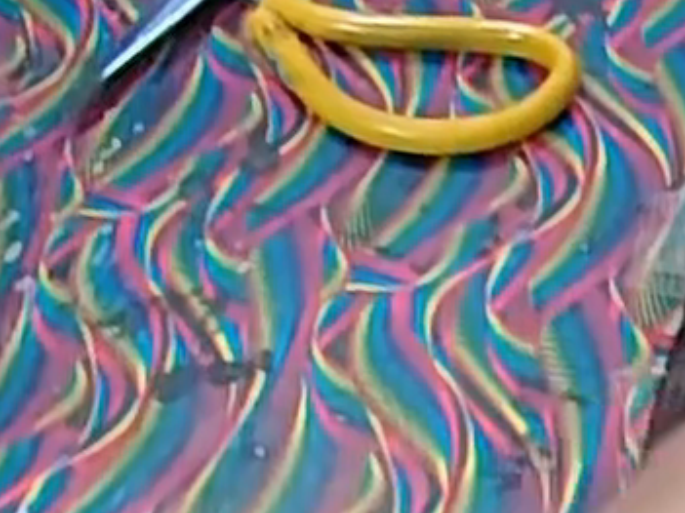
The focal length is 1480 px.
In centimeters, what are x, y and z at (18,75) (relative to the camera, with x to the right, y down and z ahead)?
(-9.8, -5.5, 45.0)

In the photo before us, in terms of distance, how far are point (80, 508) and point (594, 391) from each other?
12.6 centimetres

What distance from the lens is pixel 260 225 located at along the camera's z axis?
1.318ft

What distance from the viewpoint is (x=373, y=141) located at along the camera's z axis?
16.33 inches

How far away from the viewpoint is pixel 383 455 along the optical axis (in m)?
0.356

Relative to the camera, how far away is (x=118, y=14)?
0.461m

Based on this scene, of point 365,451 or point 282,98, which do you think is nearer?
point 365,451

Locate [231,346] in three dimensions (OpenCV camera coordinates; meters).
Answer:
(-0.028, 0.023, 0.381)

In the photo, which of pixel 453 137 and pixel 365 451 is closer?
pixel 365 451

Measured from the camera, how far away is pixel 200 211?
41.0cm

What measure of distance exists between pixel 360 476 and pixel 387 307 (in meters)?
0.050

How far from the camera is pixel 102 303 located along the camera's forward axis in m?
0.393

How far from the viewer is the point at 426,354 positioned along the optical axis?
14.56 inches

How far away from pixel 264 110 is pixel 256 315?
7.4 cm

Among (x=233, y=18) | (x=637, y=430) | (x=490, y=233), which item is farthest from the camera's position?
(x=233, y=18)

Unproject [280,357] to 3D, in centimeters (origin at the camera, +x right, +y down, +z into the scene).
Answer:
(-1.6, 2.5, 37.7)

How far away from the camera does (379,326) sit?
0.381 m

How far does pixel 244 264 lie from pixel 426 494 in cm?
8.4

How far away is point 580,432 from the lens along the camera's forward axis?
1.160ft

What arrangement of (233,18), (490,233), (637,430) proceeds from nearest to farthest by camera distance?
(637,430) < (490,233) < (233,18)

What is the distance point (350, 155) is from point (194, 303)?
63 mm

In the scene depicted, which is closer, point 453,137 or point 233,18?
point 453,137

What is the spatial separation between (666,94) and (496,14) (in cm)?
6.0
